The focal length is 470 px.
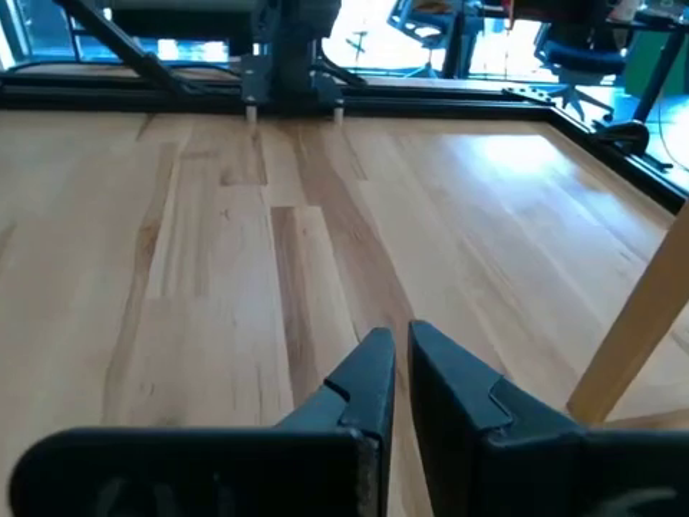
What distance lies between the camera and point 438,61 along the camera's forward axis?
3.319 m

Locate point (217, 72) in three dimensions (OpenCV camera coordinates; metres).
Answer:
(-0.177, -0.260, 0.655)

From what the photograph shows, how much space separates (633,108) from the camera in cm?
346.0

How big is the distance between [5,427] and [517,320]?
0.301 m

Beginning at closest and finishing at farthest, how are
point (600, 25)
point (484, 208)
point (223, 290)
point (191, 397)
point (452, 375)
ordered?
point (452, 375) < point (191, 397) < point (223, 290) < point (484, 208) < point (600, 25)

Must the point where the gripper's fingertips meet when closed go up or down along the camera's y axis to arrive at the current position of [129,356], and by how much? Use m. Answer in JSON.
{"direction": "down", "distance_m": 0.037}

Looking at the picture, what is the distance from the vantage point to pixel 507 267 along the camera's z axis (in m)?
0.367

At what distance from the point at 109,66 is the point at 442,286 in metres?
0.557

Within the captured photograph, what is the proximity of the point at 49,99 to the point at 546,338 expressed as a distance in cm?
57.5

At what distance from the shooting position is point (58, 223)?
0.366 m

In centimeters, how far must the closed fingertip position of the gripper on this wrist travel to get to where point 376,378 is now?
3.6

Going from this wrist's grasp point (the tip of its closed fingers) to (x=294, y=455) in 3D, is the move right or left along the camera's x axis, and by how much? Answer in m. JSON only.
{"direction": "left", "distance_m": 0.018}

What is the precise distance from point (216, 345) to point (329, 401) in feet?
0.750

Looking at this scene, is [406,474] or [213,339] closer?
[406,474]

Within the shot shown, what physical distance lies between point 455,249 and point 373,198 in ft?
0.319

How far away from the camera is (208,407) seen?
0.246 meters

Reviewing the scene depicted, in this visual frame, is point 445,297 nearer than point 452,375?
No

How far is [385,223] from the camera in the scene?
0.405m

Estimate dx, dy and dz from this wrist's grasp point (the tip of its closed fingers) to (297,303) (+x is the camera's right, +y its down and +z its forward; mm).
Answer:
(-45, 12, 207)

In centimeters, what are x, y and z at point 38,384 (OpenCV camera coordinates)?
(-16.2, 6.6, 24.9)

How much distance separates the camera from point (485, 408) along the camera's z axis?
0.208 feet

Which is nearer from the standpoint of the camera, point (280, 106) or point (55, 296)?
point (55, 296)

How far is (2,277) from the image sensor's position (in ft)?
1.019

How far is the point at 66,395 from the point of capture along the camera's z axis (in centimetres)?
24.5

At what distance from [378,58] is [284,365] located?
351.7cm

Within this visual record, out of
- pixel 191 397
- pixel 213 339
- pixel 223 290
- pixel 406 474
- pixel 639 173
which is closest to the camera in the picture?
pixel 406 474

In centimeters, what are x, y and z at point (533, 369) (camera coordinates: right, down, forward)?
(11.8, 6.9, 28.5)
